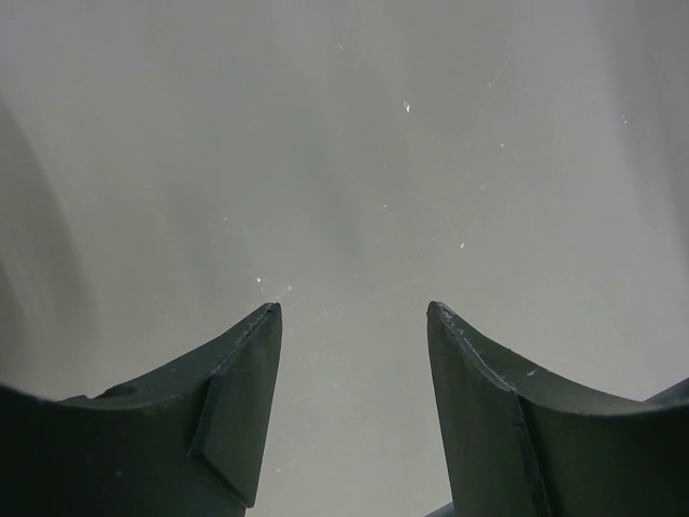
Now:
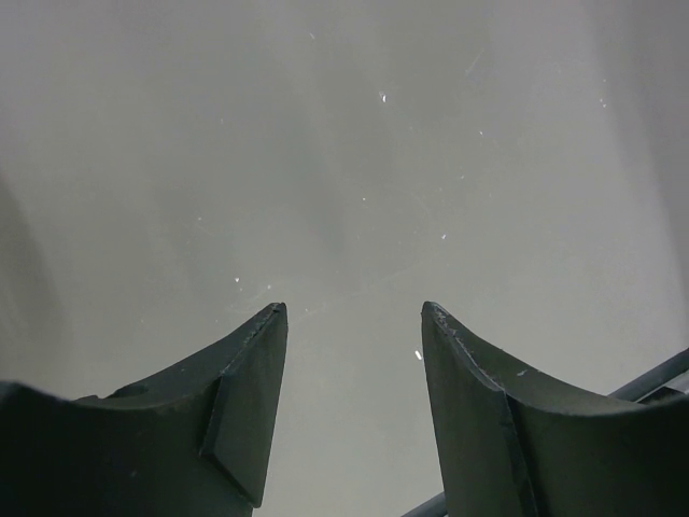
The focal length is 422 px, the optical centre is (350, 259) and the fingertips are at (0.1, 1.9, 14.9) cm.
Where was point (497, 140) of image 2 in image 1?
[518, 153]
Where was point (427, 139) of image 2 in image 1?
[448, 150]
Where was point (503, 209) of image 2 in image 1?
[522, 221]
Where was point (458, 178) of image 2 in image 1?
[478, 188]
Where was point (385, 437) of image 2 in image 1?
[397, 443]
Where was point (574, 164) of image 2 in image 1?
[593, 179]
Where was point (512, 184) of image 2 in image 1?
[532, 197]
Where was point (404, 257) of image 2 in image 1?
[422, 264]
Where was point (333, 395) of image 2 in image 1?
[345, 399]
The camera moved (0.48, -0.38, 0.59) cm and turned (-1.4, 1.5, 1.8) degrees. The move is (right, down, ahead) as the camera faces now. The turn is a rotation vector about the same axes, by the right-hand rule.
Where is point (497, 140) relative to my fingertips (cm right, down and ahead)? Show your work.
Same point in image 1: (518, 153)
Lens distortion: small
Corrected for the turn = (518, 153) rotated by (1.4, -1.5, -1.8) degrees = (503, 138)
Disparity in x = 503 - 497 = 6 px, too small to triangulate
Estimated depth ≈ 30.8 cm
Right of the camera ≈ 10.9 cm
Down from the camera ≈ -8.7 cm
From the fingertips = (right, down, depth) - fingertips = (10.9, -8.7, 30.8) - (0.1, 1.9, 14.9) = (10.8, -10.6, 15.9) cm
Would closing now pinch that exact spot? no
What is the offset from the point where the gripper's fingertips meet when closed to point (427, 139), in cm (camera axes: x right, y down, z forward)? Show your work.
Same point in image 1: (448, 150)
Lens distortion: small
Corrected for the turn = (448, 150) rotated by (1.4, -1.5, -1.8) degrees = (433, 137)
Disparity in x = 433 - 427 = 6 px, too small to triangulate
Estimated depth ≈ 29.4 cm
Right of the camera = (x - centre x) * depth / focal length = (427 - 350) * 29.4 / 422 = 5.4 cm
Down from the camera = (y - centre y) * depth / focal length = (139 - 259) * 29.4 / 422 = -8.4 cm
From the fingertips = (right, down, depth) - fingertips = (5.4, -8.4, 29.4) - (0.1, 1.9, 14.9) = (5.3, -10.3, 14.5) cm
Would closing now pinch that exact spot? no
